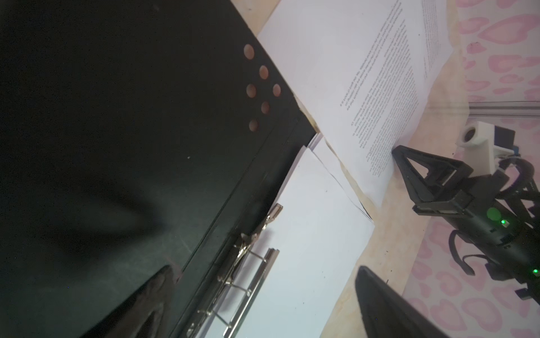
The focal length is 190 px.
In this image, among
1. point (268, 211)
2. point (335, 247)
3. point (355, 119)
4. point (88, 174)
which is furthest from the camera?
point (335, 247)

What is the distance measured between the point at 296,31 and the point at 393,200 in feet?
1.117

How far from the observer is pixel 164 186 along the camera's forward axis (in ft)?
0.353

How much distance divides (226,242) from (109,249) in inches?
2.72

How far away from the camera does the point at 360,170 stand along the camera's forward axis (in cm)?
24.5

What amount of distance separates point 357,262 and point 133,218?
33.2 centimetres

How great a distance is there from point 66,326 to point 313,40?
0.229 meters

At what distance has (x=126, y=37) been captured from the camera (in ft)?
0.278

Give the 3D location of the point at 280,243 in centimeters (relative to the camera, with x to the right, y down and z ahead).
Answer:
(1.5, 6.5, 17.9)

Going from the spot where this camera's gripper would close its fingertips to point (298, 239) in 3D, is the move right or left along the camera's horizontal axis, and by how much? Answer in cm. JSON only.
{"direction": "right", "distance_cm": 3.6}

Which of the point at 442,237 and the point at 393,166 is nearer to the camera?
the point at 393,166

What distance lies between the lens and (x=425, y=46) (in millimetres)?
284

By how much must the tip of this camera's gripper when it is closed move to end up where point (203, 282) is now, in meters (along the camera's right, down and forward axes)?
(-0.043, 0.025, 0.043)

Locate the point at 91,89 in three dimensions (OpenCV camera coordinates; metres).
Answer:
(-0.075, -0.032, 0.082)

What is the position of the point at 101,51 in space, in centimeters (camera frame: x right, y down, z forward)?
(-7.0, -4.7, 8.1)

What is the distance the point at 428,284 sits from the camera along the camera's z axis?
1.958ft

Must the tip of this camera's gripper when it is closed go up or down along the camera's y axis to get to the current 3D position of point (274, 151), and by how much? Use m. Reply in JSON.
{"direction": "up", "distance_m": 0.064}

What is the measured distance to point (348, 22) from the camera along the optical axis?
0.173 meters

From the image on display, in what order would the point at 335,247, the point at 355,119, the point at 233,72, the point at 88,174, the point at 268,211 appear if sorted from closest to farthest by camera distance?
1. the point at 88,174
2. the point at 233,72
3. the point at 268,211
4. the point at 355,119
5. the point at 335,247

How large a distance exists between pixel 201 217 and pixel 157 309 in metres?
0.052

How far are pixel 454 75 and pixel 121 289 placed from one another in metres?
0.624

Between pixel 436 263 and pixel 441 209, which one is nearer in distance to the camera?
pixel 441 209

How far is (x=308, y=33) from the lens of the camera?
0.149 meters

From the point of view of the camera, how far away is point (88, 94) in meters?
0.082

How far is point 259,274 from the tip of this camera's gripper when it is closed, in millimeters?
78

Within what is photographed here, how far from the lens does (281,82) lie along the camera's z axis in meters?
0.140

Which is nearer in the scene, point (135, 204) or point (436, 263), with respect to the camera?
point (135, 204)
